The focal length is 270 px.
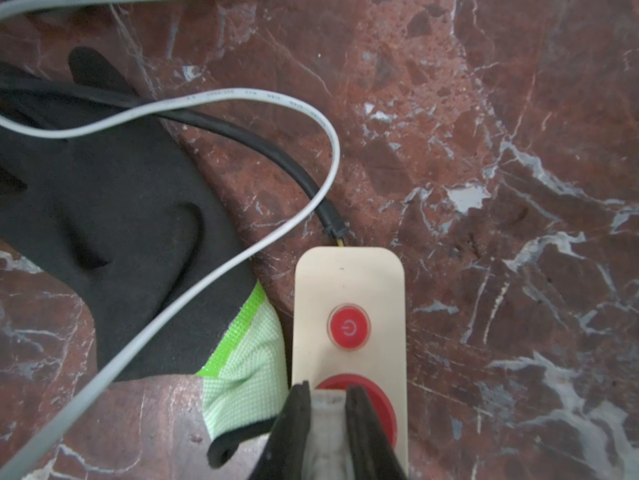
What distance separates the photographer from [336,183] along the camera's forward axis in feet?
0.485

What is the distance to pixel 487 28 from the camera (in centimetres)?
15.4

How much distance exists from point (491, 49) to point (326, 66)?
3.72 inches

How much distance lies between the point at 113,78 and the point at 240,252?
123 mm

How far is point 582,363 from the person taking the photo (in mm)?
127

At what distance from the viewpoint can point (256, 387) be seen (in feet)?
0.369

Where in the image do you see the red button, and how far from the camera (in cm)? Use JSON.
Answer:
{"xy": [349, 327], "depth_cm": 10.8}

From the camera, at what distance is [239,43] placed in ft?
0.538

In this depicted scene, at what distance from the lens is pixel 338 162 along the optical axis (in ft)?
0.479

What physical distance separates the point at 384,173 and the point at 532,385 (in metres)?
0.121

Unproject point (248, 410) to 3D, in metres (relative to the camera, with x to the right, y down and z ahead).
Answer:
(-0.028, 0.064, 0.109)

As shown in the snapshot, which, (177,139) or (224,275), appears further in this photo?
(177,139)

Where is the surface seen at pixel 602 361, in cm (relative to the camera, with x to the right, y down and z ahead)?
(13.7, 5.4, 12.6)

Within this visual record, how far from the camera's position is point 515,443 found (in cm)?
12.4

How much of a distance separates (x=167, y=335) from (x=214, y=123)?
9.9 centimetres

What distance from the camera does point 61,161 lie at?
0.142m
